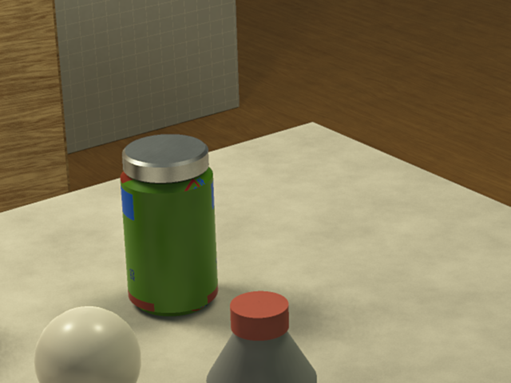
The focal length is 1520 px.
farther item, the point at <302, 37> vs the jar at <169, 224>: The point at <302, 37>.
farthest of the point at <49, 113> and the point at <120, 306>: The point at <49, 113>.
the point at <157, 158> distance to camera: 104 centimeters.
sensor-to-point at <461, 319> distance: 106 centimeters.
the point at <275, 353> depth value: 77 centimeters.
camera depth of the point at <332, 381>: 98 centimeters.
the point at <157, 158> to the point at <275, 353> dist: 29 centimeters.
